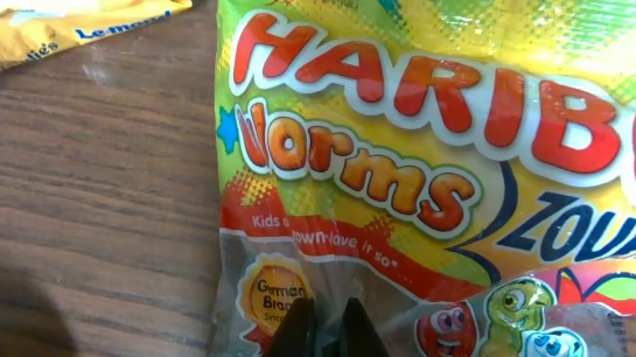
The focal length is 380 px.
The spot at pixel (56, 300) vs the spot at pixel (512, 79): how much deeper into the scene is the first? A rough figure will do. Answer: 3 cm.
